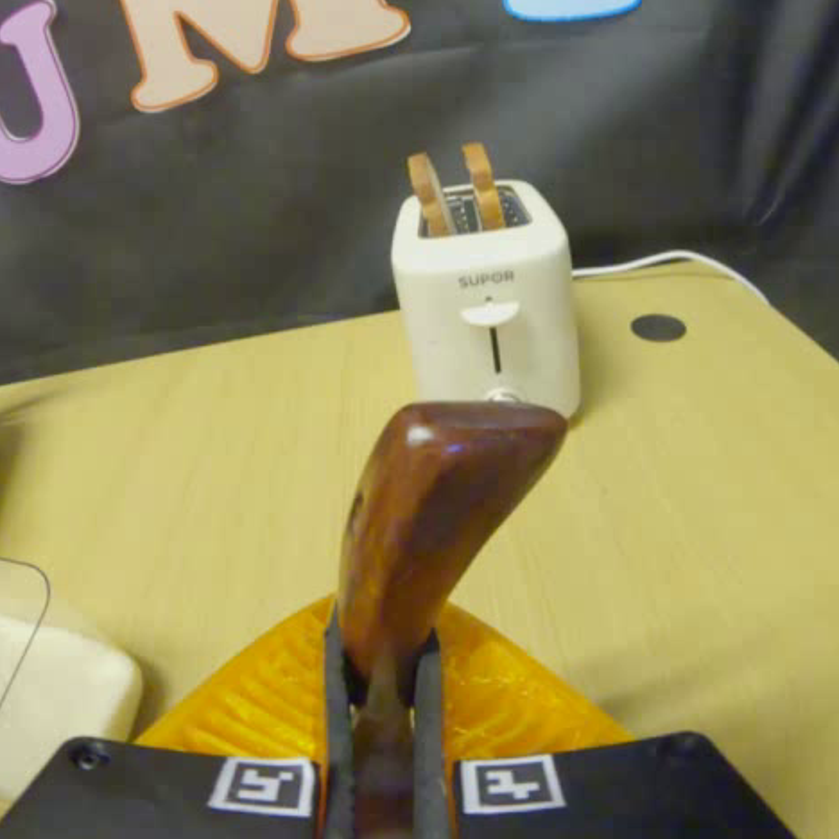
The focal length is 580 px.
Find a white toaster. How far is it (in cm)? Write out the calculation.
Pixel: (486, 284)
Edge pixels: (400, 308), (570, 296)
Span in pixels = √((570 - 400)² + (308 - 296)²) = 170 px
Physical span ≈ 11.9 cm
Depth = focal length × physical span / span in pixels = 580 × 11.9 / 170 = 40.6 cm
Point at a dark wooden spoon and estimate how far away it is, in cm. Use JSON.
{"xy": [429, 517], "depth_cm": 8.4}
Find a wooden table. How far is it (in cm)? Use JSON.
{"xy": [814, 553], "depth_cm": 27.4}
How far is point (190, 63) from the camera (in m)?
0.600
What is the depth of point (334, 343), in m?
0.641
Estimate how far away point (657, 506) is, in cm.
34.9
